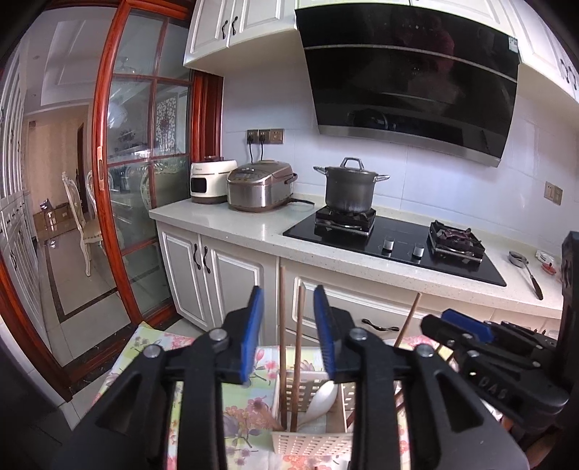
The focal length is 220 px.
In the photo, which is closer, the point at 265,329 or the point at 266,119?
the point at 265,329

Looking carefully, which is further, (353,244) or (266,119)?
(266,119)

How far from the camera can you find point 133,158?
0.97 metres

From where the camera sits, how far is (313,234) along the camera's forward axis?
75.6cm

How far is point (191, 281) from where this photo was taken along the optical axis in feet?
3.46

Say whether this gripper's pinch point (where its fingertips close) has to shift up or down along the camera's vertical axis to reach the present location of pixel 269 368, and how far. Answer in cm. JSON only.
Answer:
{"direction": "down", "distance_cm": 21.4}

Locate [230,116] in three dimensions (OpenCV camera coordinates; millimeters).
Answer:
(-386, -804, 1290)

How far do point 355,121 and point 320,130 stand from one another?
181 mm

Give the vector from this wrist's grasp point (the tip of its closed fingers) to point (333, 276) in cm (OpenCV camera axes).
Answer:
(13.7, 8.0, 52.8)

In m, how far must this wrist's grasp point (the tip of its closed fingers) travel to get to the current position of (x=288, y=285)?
0.64

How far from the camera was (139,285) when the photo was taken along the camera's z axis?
117.9 cm

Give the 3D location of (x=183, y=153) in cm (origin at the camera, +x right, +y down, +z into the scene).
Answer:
(-70.5, -56.8, 130.2)

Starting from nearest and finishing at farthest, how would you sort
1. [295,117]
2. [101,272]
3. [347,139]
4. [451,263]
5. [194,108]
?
[451,263], [347,139], [295,117], [194,108], [101,272]

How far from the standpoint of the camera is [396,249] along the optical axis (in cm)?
66.9

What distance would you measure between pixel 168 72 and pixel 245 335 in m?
1.55

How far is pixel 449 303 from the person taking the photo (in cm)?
50.3

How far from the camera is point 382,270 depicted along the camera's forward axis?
55.7cm

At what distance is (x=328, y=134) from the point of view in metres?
0.98

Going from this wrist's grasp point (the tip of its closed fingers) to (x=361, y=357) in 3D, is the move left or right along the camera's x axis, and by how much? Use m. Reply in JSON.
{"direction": "right", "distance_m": 0.026}

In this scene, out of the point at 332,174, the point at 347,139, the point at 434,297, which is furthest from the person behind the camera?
the point at 347,139

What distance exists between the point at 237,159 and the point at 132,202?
0.72 m

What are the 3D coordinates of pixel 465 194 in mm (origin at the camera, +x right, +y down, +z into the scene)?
(874, -215, 829)

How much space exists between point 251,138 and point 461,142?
1.16m

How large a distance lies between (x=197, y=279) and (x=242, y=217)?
391 mm

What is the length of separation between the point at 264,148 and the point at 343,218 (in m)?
0.73

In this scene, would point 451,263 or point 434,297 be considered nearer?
point 434,297

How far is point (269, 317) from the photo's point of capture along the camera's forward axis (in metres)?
0.86
